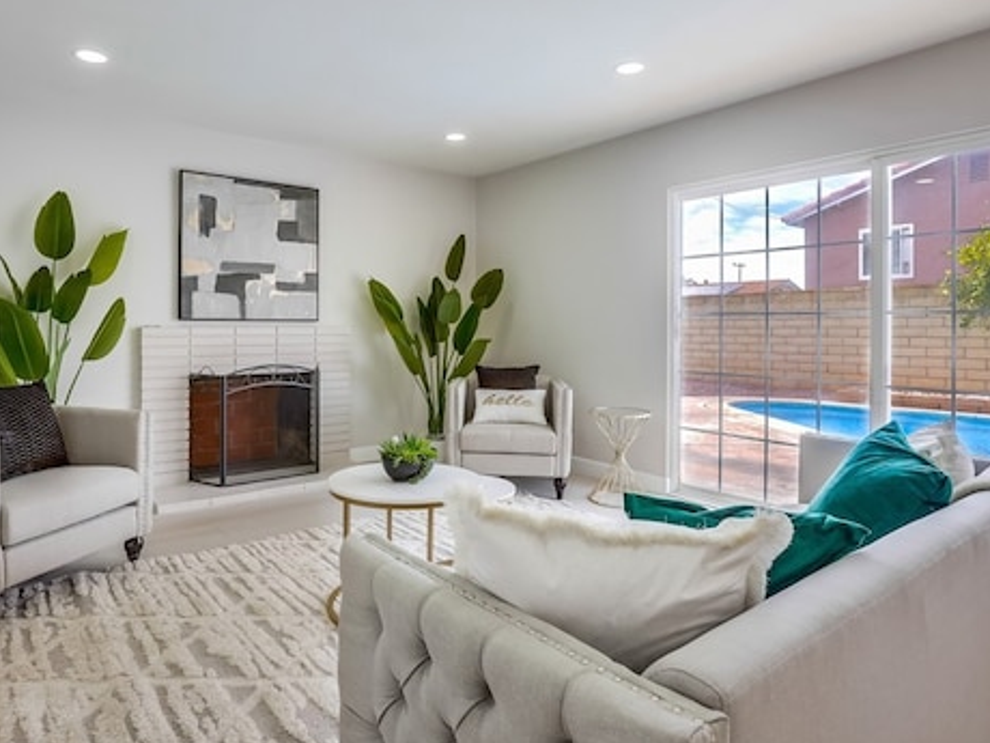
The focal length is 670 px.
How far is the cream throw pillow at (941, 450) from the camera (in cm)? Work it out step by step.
Opposite edges: (927, 426), (962, 484)
Real size ≈ 19.3 cm
Size in the image = √((962 - 927)² + (484 - 426)²) = 68 px
Depth = focal length · real size / size in the image = 670 · 19.3 / 68 = 190.2 cm
